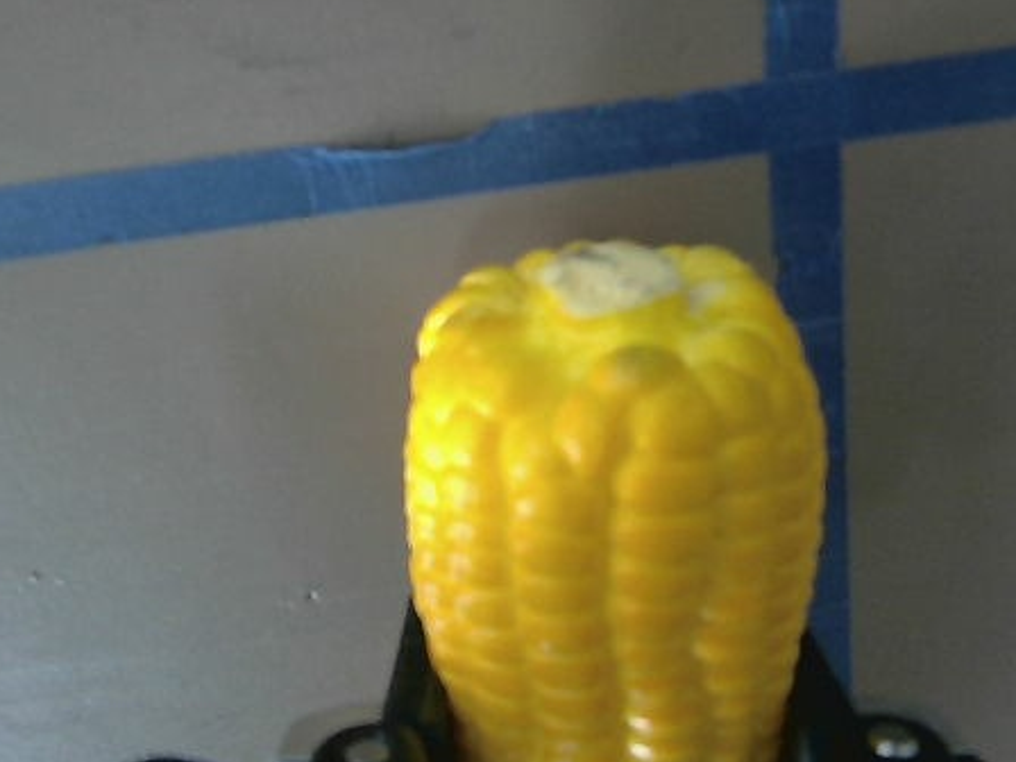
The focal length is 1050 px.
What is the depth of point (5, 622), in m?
0.161
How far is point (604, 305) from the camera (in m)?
0.113
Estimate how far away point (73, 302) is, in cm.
14.4
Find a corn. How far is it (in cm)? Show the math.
Pixel: (615, 432)
Edge pixels: (409, 529), (819, 529)
Apparent size = 819 - 409 = 410 px
Actual size ~ 4.5 cm
Distance from the camera = focal length * actual size / apparent size = 1050 * 4.5 / 410 = 11.5 cm
